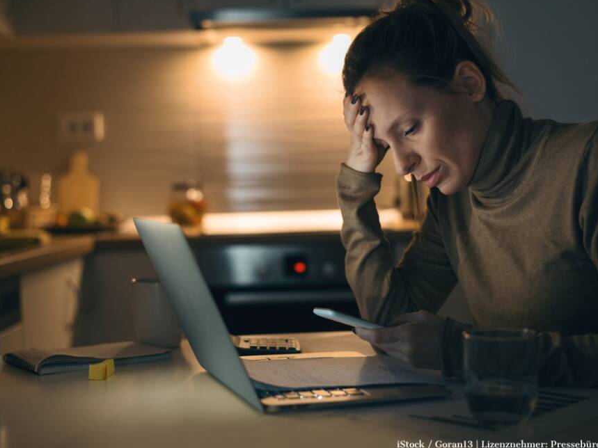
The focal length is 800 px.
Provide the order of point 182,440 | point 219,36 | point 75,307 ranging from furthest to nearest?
point 219,36, point 75,307, point 182,440

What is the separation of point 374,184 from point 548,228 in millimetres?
327

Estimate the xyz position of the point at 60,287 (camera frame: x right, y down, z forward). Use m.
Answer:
(-0.74, 0.20, 2.50)

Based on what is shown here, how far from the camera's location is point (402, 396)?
90 centimetres

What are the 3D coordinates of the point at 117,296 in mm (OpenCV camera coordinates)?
(-618, 246, 2724)

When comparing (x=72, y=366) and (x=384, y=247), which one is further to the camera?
(x=384, y=247)

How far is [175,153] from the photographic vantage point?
3288 millimetres

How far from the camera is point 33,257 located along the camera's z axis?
2.20 meters

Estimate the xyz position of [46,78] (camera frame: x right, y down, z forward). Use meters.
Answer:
(-1.04, -0.60, 3.28)

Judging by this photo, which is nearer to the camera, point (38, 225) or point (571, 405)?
point (571, 405)

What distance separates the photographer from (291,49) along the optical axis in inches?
128

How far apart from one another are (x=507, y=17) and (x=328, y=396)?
151cm

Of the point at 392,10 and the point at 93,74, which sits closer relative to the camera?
the point at 392,10

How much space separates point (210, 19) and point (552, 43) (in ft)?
4.10

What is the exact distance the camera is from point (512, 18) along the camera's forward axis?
2113 millimetres

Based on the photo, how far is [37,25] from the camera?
2.99 m

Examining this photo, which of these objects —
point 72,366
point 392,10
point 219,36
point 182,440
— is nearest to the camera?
point 182,440

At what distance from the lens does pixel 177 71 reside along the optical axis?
3.27 meters

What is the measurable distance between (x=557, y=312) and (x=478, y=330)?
17.4 inches

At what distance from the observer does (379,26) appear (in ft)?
4.28

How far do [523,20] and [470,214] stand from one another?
35.5 inches

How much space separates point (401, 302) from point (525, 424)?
61cm

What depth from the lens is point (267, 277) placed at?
8.89 ft
